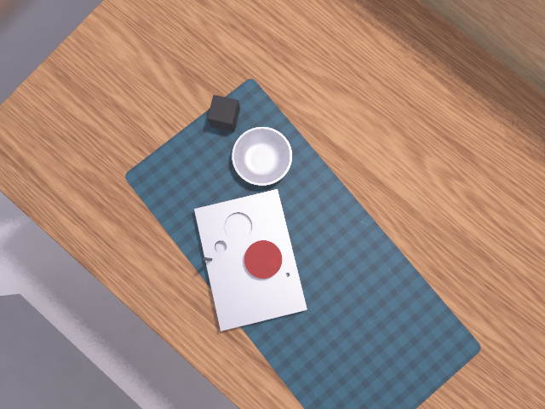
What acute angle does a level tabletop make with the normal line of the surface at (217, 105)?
90°

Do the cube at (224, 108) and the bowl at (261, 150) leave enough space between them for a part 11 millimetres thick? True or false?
true

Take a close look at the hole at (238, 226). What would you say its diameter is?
41 millimetres

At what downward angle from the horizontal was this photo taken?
82°

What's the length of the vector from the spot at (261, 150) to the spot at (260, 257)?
164 millimetres

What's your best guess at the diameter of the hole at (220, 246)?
18 millimetres

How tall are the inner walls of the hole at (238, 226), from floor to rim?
8 millimetres

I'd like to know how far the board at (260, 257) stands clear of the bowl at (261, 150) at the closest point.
9 millimetres

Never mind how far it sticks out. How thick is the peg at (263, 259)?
54 millimetres

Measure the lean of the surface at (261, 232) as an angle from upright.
90°

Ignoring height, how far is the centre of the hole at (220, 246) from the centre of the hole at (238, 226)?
39 millimetres

